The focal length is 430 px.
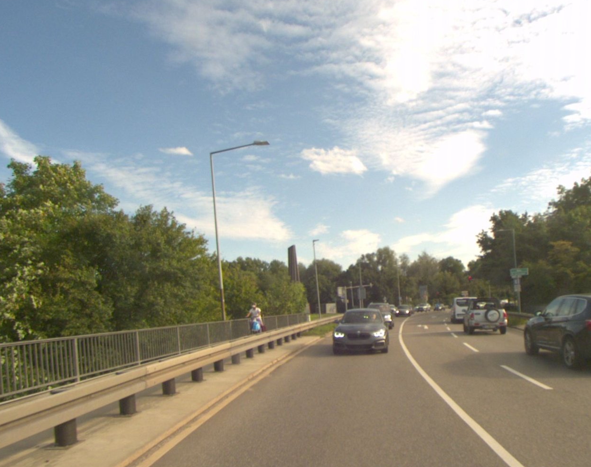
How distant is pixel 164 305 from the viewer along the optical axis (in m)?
17.8

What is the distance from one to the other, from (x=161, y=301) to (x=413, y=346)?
394 inches

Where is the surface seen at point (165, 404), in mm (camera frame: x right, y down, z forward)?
(-2131, 2835, 7032)

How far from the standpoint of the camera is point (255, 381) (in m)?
9.53

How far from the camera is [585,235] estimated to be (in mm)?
34469

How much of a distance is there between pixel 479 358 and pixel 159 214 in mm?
17837

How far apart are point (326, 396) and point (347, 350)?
209 inches

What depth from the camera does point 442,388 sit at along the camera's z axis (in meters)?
7.73

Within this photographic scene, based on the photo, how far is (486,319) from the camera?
18445mm

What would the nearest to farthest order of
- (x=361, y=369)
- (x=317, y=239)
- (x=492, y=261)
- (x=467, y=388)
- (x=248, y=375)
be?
(x=467, y=388), (x=248, y=375), (x=361, y=369), (x=317, y=239), (x=492, y=261)

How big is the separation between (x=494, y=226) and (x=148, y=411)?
58460 millimetres

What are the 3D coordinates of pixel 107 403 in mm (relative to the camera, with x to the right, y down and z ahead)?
(-2196, 2000, 5053)

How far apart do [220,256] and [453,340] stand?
35.1 feet

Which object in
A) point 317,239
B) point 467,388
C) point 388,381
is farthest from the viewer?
point 317,239

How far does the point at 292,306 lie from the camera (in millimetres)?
31302

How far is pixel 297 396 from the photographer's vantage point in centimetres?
770

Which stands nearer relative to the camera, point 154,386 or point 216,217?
point 154,386

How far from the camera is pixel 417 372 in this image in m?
9.57

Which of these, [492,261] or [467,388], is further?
[492,261]

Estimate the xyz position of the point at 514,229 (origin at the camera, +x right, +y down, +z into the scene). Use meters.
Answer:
(21.83, -0.45, 41.53)

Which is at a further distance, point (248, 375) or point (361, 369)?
point (361, 369)

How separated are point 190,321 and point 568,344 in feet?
57.8

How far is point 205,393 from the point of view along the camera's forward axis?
7.97 m
